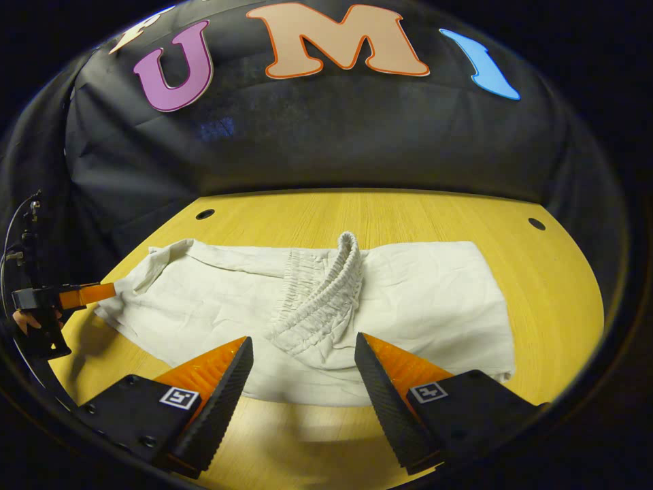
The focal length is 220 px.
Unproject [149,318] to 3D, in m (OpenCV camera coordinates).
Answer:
(-0.243, 0.118, 0.212)

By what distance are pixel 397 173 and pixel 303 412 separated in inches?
21.50

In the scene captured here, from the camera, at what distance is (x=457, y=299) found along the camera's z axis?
0.205 meters

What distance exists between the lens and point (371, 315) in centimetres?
22.2

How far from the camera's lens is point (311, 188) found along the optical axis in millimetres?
571

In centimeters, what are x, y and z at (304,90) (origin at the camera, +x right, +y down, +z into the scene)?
(-3.4, -38.4, 36.1)

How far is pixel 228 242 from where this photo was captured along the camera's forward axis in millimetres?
391

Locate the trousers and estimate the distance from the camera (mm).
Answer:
[428,299], 218 mm

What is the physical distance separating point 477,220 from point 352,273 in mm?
366

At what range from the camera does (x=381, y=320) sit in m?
0.212

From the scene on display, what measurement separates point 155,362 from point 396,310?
29.8 centimetres

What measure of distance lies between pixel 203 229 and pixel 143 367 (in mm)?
378

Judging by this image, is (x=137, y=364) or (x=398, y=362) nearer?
(x=398, y=362)

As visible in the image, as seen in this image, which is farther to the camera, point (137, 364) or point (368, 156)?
point (368, 156)

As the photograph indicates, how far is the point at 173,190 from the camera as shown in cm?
58.7

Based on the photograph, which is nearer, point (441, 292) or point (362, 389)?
point (362, 389)

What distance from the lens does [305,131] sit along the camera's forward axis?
44.2 cm

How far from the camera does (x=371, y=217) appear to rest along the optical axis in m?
0.426

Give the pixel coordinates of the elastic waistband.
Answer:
(326,293)
